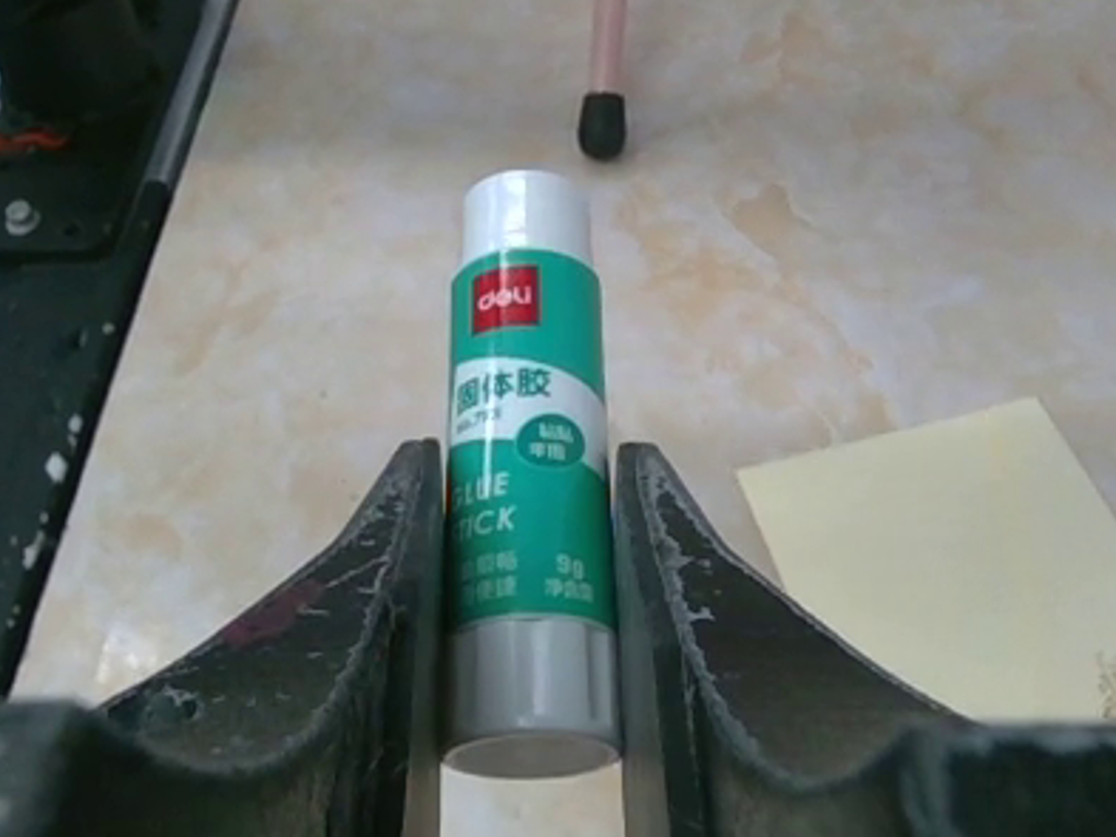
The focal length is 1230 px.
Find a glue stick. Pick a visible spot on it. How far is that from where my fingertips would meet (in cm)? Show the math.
Where the fingertips would meet: at (544, 476), depth: about 14.9 cm
Glue stick: at (529, 594), depth: about 12.6 cm
Forward = object depth - fingertip depth = 12.6 - 14.9 = -2.3 cm
Right of the fingertips: about -0.1 cm
Down from the fingertips: about 0.9 cm
Total distance = sqrt(forward^2 + right^2 + down^2) = sqrt((-2.3)^2 + (-0.1)^2 + 0.9^2) = 2.5 cm
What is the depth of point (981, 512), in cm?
39.1
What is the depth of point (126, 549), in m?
0.393
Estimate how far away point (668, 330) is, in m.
0.449
